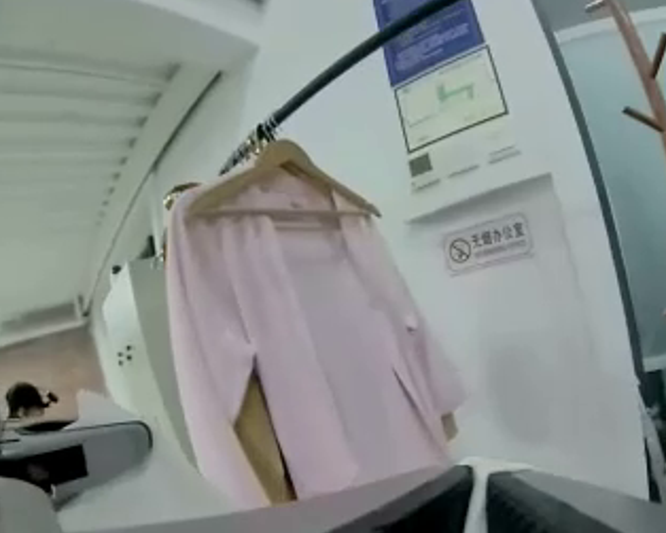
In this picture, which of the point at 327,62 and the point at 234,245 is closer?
the point at 234,245

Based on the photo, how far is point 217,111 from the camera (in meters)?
1.671

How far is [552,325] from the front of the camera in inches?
25.81

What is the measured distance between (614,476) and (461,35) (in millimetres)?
1320

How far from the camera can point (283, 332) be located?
51.7 cm

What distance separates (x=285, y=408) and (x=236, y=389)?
0.258 ft

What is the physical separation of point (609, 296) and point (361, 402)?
60.6 centimetres

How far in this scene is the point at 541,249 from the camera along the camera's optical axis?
67.0 cm

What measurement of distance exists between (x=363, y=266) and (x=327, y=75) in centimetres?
37.5

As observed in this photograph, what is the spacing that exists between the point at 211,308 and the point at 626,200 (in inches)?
44.91

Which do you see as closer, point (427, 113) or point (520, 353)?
point (520, 353)

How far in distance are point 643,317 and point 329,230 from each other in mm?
1015

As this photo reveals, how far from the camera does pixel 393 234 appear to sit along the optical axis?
97.8 centimetres

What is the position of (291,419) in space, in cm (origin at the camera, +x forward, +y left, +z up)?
(47.0, 7.2, -22.0)

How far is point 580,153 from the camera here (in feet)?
1.862

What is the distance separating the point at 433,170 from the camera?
833mm

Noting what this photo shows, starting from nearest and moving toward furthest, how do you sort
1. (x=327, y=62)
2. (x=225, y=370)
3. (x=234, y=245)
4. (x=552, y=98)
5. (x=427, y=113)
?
(x=225, y=370)
(x=234, y=245)
(x=552, y=98)
(x=427, y=113)
(x=327, y=62)

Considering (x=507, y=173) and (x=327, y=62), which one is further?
(x=327, y=62)

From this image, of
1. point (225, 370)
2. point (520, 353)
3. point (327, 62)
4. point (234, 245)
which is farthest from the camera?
point (327, 62)

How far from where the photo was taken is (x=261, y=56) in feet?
4.605

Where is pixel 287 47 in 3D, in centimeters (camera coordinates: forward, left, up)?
(127.7, 24.1, 86.5)

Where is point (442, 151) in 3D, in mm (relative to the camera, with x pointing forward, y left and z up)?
(811, -268, 312)

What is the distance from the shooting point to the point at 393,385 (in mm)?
634
